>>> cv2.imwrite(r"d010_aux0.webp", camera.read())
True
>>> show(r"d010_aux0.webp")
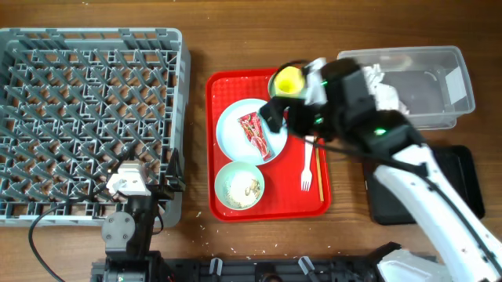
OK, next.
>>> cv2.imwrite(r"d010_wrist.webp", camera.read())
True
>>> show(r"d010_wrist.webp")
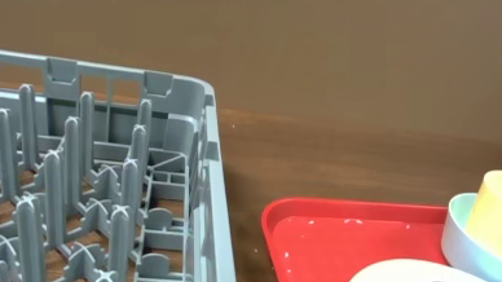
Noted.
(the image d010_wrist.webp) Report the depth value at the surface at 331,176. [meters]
0.512
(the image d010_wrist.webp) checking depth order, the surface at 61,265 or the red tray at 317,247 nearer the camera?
surface at 61,265
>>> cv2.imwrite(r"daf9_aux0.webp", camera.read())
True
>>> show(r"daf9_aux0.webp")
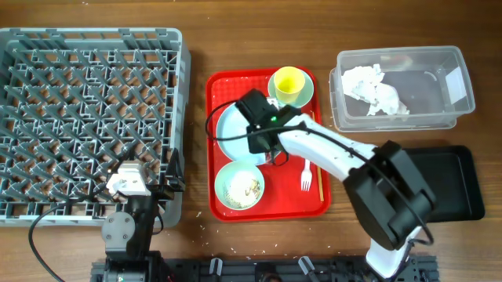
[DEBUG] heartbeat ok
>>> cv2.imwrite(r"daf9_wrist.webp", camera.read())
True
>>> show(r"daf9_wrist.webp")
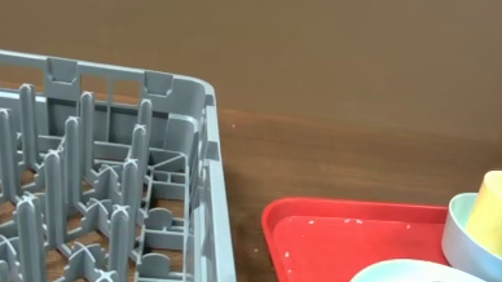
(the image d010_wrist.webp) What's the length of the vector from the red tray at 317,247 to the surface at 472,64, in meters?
0.430
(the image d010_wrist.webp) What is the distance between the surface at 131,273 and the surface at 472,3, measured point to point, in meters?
0.569
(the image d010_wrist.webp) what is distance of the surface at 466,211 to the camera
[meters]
0.405
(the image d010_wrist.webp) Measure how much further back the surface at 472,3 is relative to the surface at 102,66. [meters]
0.195
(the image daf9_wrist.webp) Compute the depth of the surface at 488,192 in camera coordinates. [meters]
0.369
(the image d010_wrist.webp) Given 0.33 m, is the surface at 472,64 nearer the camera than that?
No
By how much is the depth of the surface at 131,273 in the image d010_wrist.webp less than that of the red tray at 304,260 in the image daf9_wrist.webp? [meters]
0.057
